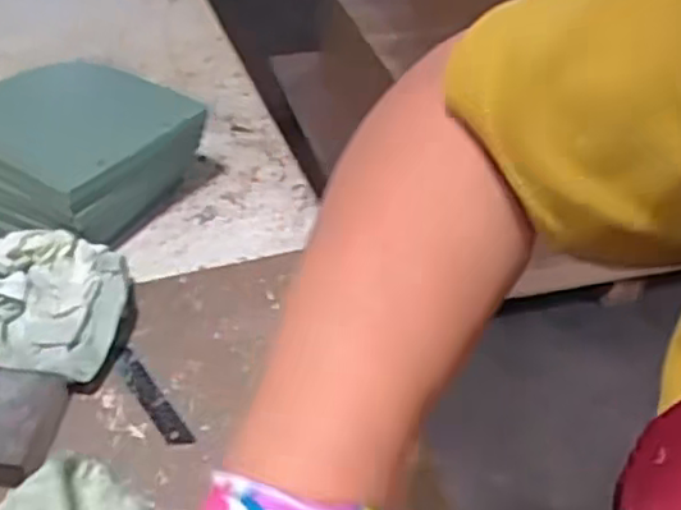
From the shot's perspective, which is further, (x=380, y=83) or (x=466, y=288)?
(x=380, y=83)

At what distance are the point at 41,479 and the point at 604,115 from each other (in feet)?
0.950

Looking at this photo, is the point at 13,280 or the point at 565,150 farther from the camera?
the point at 13,280

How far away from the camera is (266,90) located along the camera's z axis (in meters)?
2.634

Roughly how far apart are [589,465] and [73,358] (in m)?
1.251

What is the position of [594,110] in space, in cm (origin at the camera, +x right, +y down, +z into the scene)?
(7.6, -4.3, 25.7)

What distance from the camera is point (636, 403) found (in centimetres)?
153.8

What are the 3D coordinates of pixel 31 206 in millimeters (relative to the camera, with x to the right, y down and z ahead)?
(-238, -37, 641)

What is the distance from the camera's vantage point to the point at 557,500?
1574 mm

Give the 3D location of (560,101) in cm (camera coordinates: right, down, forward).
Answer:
(6.8, -4.7, 26.5)

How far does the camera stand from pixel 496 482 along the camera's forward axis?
1.573 metres

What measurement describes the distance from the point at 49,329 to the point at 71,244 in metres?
0.068

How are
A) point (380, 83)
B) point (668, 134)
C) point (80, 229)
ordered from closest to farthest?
point (668, 134) < point (80, 229) < point (380, 83)

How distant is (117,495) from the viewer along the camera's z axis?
424 mm

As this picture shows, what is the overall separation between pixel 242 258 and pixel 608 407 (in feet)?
3.554

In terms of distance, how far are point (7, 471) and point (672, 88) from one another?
403mm

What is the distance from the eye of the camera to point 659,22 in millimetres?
238

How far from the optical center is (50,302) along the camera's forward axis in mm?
548

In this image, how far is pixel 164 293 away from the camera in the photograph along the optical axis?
2.015 ft

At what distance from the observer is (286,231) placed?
68.8cm

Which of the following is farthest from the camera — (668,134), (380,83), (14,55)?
(380,83)

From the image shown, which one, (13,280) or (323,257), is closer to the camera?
(323,257)

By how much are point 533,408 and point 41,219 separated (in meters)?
1.114
